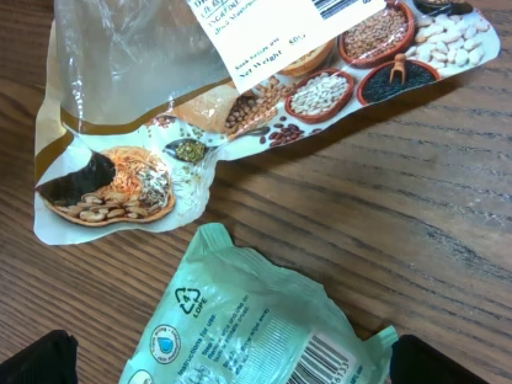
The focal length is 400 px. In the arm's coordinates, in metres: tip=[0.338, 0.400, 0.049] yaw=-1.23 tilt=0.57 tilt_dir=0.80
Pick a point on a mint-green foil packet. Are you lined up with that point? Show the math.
Mint-green foil packet: pixel (241, 339)
Where the gripper would land: (272, 325)
Error right in the picture ≈ -0.010 m
Error up in the picture ≈ -0.004 m
Picture right, in the arm's axes = (cos(yaw), sin(yaw)) = (cos(-1.23), sin(-1.23)) = (0.334, -0.942)
Picture up, in the arm's axes = (-sin(yaw), cos(yaw)) = (0.942, 0.334)
Move = error right × picture right + error up × picture up = -0.010 × (0.334, -0.942) + (-0.004) × (0.942, 0.334) = (-0.007, 0.008) m
Target = tip + move = (0.338, 0.400) + (-0.007, 0.008) = (0.331, 0.408) m
Distance to move = √((-0.007)² + 0.008²) = 0.011 m
Lined up (within 0.02 m)? 0.011 < 0.02, so yes
